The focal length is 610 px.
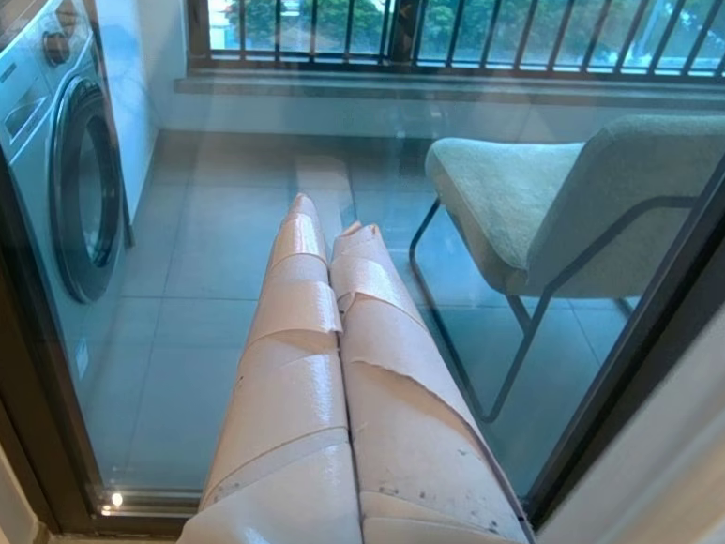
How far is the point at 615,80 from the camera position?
62.7 cm

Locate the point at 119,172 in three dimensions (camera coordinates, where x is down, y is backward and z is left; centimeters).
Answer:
(-11.1, -64.9, 26.9)

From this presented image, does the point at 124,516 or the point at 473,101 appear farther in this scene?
the point at 124,516

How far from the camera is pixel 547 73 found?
61.9 cm

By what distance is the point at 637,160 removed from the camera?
68.8cm

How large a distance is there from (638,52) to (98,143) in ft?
1.769

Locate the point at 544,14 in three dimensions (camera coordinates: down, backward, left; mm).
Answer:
(-232, -583, -162)

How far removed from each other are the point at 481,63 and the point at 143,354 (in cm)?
57.8

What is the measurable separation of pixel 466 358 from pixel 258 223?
1.209ft

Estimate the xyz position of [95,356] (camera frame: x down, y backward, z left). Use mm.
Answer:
(123, -826, 383)

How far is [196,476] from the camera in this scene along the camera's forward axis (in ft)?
3.474

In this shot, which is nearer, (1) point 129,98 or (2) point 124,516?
(1) point 129,98

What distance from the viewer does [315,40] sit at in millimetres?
581

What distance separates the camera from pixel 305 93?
2.014 ft

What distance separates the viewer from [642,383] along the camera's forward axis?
88.8 cm

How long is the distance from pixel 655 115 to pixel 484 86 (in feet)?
0.577

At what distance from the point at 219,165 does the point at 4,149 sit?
0.231 m

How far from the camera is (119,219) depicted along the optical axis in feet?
2.255

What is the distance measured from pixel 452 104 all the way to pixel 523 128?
0.265ft

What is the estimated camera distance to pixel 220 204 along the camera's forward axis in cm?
69.1

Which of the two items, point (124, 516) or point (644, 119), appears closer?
point (644, 119)
